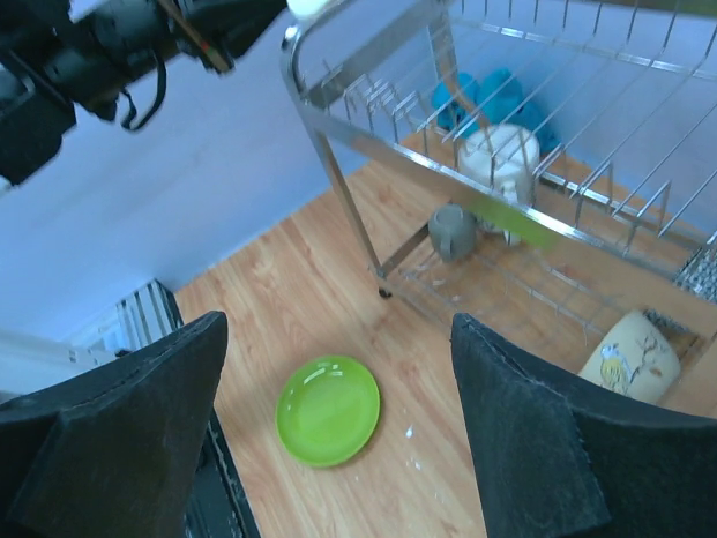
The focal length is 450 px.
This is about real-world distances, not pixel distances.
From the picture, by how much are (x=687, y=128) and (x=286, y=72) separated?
1.650ft

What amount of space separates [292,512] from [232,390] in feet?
0.684

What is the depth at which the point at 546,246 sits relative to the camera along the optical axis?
0.273 metres

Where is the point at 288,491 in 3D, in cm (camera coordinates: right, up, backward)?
(-9.1, -28.9, -58.2)

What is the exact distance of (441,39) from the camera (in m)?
0.504

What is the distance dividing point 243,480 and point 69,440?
0.612 meters

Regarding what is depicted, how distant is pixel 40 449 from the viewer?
62 millimetres

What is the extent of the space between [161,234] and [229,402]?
1.157 ft

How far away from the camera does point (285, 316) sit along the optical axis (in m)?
0.745

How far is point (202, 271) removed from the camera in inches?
34.30

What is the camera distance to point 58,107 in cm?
34.1

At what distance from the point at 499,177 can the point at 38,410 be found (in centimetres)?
55.9

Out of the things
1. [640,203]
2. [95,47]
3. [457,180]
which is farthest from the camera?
[640,203]

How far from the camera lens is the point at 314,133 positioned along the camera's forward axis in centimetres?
43.5

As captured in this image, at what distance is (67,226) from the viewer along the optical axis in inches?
29.17

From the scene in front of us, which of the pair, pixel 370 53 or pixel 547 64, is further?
pixel 547 64

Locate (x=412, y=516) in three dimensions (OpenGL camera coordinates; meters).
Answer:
(0.063, -0.288, -0.522)

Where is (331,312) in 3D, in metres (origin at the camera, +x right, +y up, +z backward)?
(-0.042, -0.069, -0.721)

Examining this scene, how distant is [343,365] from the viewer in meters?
0.645

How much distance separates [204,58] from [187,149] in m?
0.462

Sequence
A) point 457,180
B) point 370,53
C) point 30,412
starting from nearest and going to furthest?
point 30,412
point 457,180
point 370,53

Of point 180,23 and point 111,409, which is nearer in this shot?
point 111,409

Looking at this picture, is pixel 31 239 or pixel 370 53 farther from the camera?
pixel 31 239
